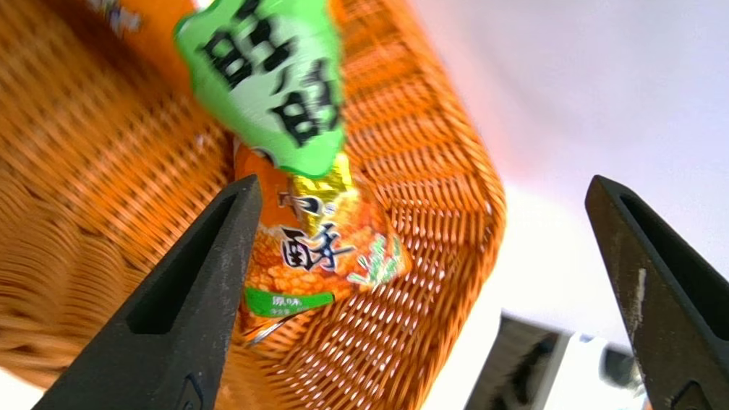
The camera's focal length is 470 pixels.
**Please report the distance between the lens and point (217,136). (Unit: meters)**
About 0.240 m.

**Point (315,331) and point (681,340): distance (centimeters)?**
23.1 cm or so.

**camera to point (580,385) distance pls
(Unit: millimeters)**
Roughly 620 mm from the viewpoint.

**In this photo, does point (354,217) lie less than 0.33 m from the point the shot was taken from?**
yep

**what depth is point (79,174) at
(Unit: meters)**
I'd say 0.202 m.

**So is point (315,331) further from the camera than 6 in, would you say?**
yep

